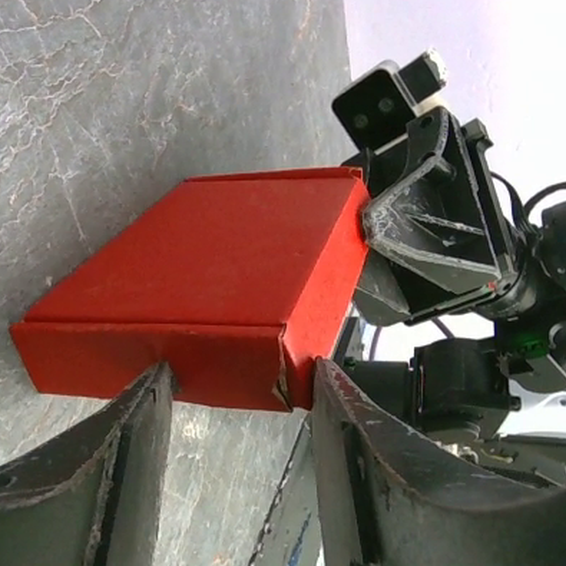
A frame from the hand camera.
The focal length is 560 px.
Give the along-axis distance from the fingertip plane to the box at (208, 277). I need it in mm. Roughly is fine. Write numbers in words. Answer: thirty-one millimetres
